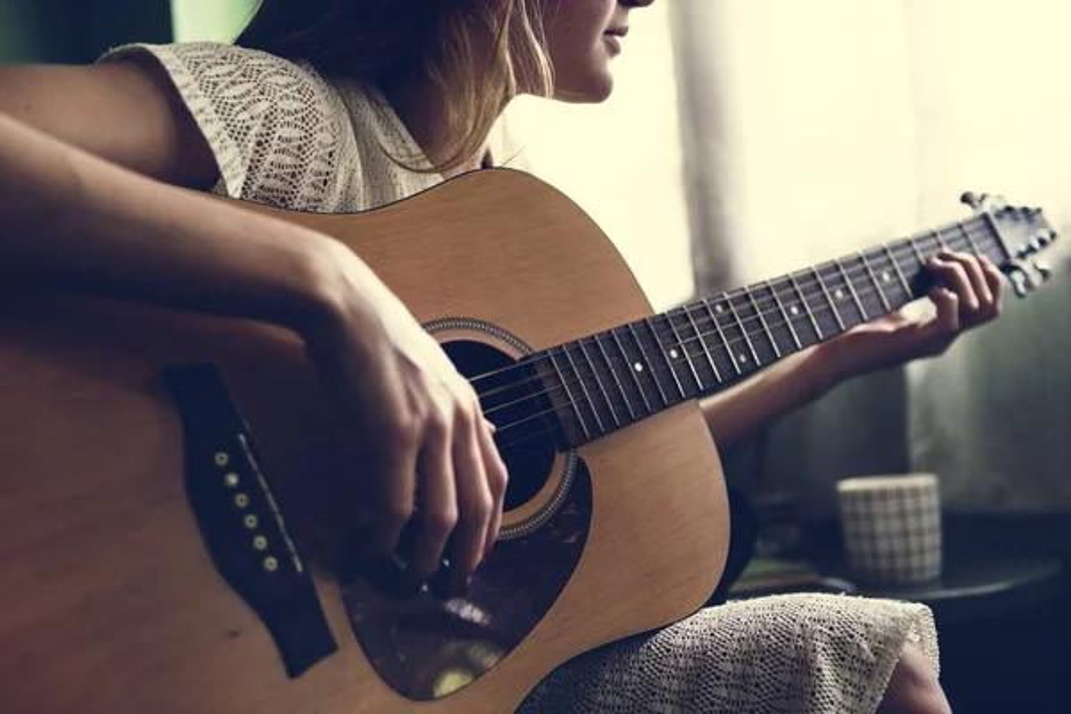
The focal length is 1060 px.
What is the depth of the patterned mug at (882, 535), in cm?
136.9
